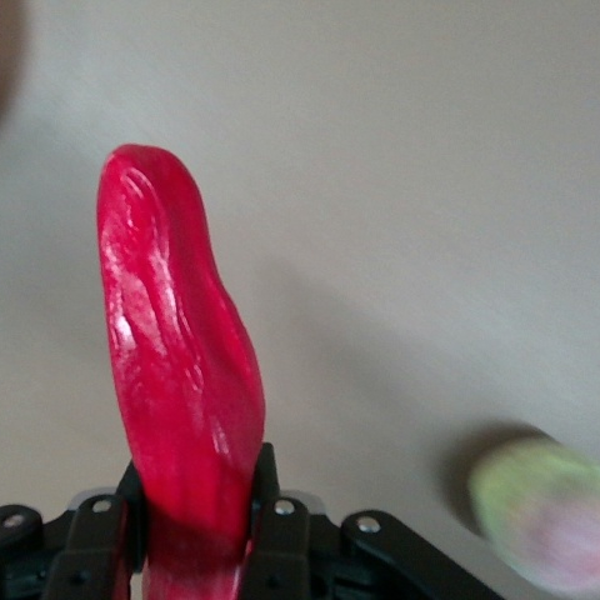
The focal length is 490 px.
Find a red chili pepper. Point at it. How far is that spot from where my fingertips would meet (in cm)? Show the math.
Where the fingertips would meet: at (204, 488), depth ≈ 16.4 cm
Red chili pepper: at (188, 384), depth ≈ 11.1 cm
Ahead = object depth - fingertip depth = 11.1 - 16.4 = -5.3 cm
Right of the fingertips ≈ 0.0 cm
Down from the fingertips ≈ -4.4 cm
Total distance = sqrt(ahead^2 + right^2 + down^2) = sqrt((-5.3)^2 + 0.0^2 + (-4.4)^2) = 6.9 cm
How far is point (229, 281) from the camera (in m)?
0.312
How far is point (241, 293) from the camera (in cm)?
31.2
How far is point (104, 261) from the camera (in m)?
0.113
